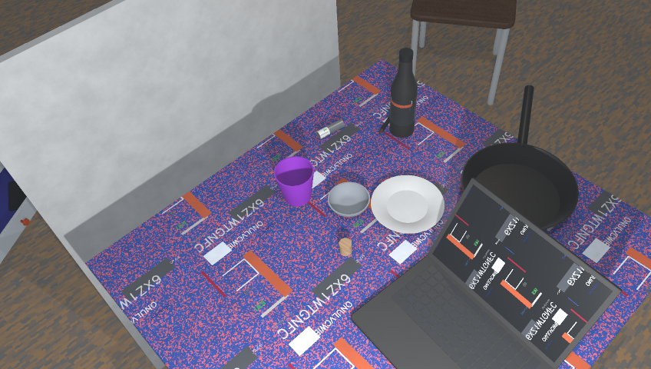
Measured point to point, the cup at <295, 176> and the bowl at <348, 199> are 5.2 inches apart.
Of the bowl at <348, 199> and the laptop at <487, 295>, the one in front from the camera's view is the laptop.
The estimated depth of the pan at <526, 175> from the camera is 50.4 inches.
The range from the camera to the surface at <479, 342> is 40.8 inches.
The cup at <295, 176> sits 50.6 inches from the camera.
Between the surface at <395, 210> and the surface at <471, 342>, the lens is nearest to the surface at <471, 342>.
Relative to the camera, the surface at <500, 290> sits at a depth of 41.4 inches.
